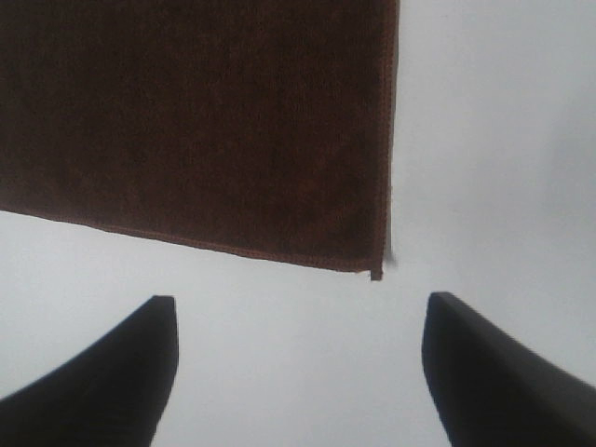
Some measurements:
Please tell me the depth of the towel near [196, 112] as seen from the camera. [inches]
9.6 in.
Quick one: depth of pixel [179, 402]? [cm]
29.1 cm.
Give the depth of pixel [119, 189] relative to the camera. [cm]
27.9 cm.
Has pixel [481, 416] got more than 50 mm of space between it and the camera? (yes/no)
Yes.
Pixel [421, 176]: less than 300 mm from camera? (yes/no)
Yes.
